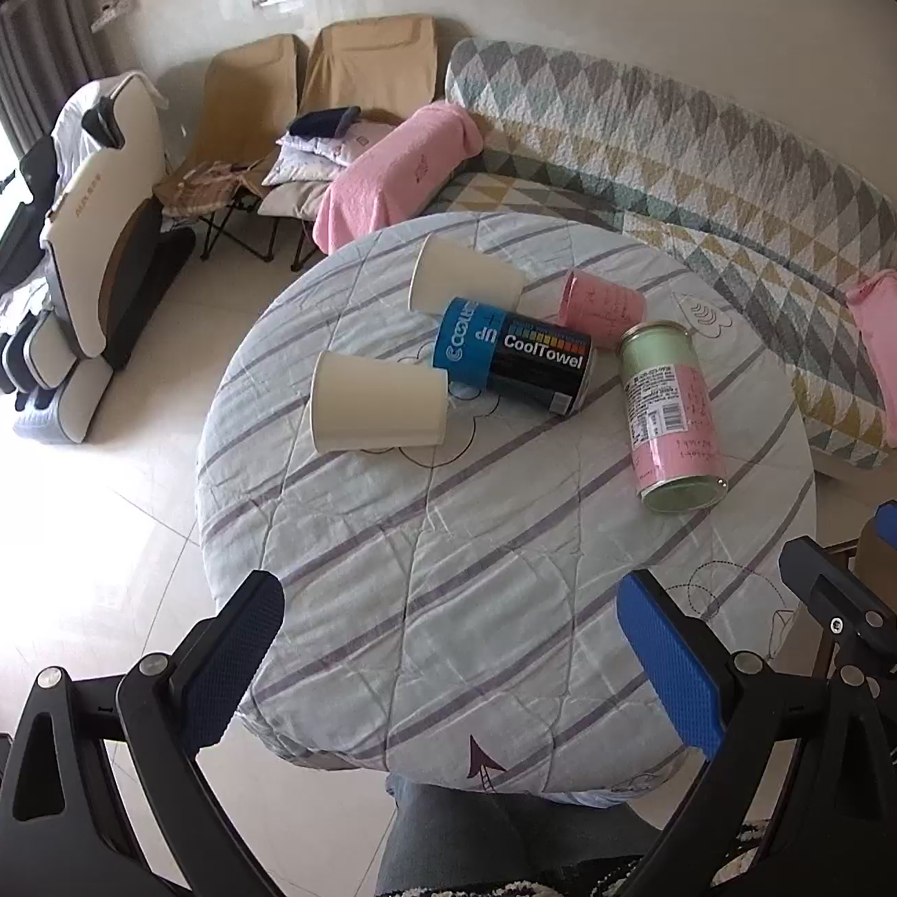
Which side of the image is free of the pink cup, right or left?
Left
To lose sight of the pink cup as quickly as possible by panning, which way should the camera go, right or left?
Left
